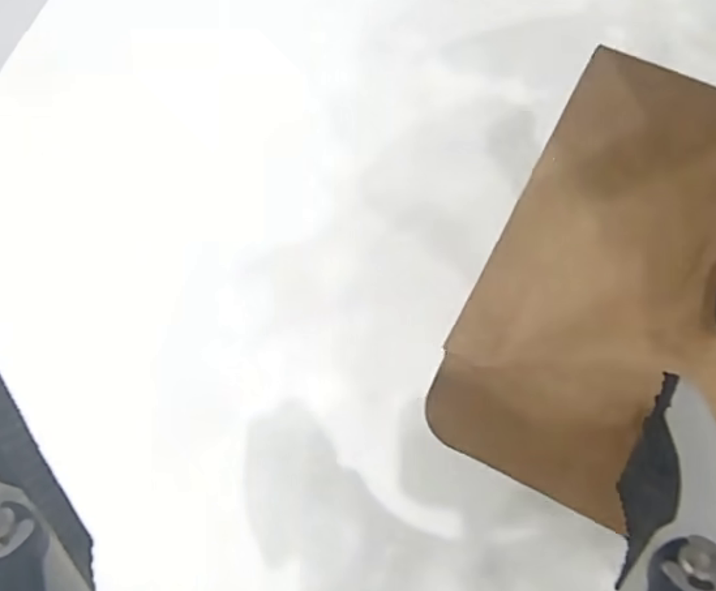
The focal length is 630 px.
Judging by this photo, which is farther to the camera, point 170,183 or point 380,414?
point 170,183

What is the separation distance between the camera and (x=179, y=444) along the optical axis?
0.228 metres

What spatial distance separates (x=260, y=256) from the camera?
0.242 meters

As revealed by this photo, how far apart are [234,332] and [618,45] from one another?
0.178 meters

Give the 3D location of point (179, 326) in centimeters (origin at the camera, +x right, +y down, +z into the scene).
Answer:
(-6.9, 1.2, 24.0)

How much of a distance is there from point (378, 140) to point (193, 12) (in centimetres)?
10.5

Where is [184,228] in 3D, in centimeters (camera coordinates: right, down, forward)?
(-6.9, -2.6, 25.0)

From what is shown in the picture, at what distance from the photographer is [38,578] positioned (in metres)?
0.068

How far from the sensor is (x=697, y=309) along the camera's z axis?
13.4cm

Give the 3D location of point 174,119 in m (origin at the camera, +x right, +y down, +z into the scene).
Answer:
(-0.076, -0.073, 0.264)

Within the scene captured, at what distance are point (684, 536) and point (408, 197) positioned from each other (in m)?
0.173

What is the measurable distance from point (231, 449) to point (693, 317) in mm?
158

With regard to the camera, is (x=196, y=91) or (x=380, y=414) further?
(x=196, y=91)

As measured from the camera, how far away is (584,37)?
24.1cm

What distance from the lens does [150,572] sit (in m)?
0.218

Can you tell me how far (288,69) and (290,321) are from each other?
0.104m

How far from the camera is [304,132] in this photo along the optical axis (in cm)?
25.2

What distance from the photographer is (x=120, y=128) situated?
26.8 centimetres

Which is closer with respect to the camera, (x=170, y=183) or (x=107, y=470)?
(x=107, y=470)

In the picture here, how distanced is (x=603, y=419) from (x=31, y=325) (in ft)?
0.729

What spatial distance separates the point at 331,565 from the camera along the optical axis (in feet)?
0.681
